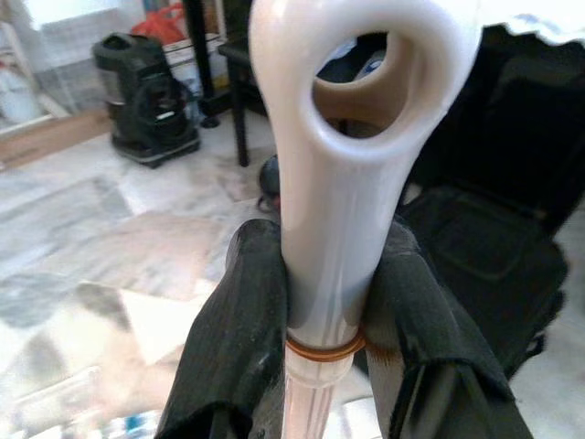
Report the depth value at pixel (490, 218). [centimeters] -> around 90.8 cm
Is pixel (163, 327) more remote from the camera than pixel (365, 282)? True or false? -> true
Going by depth from the camera, is pixel (126, 309) the nearer one relative to pixel (324, 262)? True or false? -> false
In three-dimensional space, how far apart are pixel (546, 198) and pixel (365, 282) (centimeters)? -> around 109.2 cm
What's the z-distance of pixel (546, 198) from the camera (centimeters)? -> around 96.2 cm
